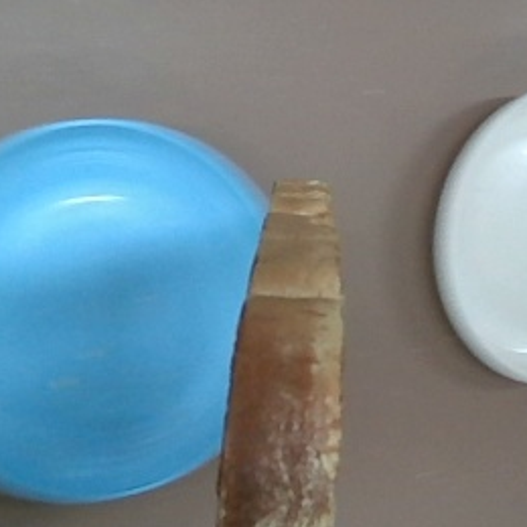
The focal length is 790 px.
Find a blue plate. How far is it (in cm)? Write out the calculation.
Position in the image: (67, 274)
Endpoints: (24, 497), (97, 121)
Apparent size = √((97 − 24)² + (497 − 121)²) = 383 px
True size ≈ 19.7 cm
Depth = focal length × true size ÷ apparent size = 790 × 19.7 ÷ 383 = 40.6 cm
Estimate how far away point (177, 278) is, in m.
0.435
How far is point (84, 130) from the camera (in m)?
0.397
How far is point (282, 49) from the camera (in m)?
0.456
